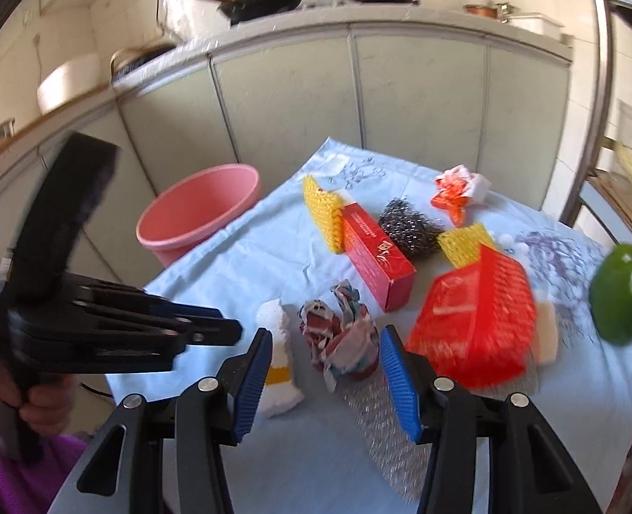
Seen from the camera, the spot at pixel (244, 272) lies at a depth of 27.4 cm.
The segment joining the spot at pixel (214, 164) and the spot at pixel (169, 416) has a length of 88.6 cm.
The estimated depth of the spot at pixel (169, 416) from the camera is 6.5 cm.
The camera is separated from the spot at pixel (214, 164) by 81.9 cm.
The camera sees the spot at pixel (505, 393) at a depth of 13.2 cm.
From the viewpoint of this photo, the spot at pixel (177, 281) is 27.1 cm away.
